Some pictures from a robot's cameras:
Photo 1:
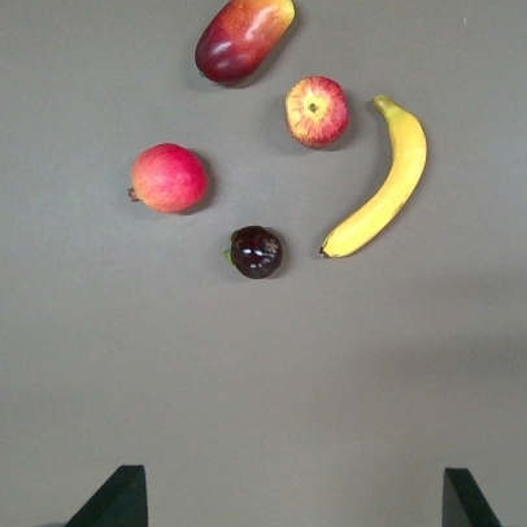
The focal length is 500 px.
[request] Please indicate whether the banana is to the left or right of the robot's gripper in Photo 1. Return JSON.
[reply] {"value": "right"}
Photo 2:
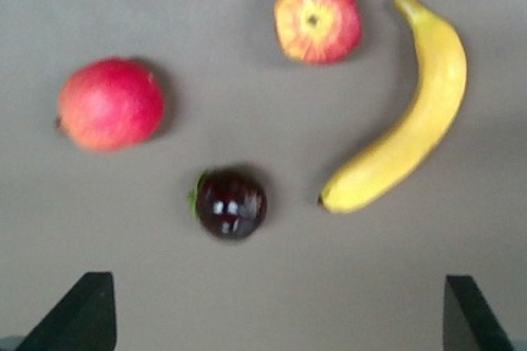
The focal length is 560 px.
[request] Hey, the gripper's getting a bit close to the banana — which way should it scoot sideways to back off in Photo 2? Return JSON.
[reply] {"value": "left"}
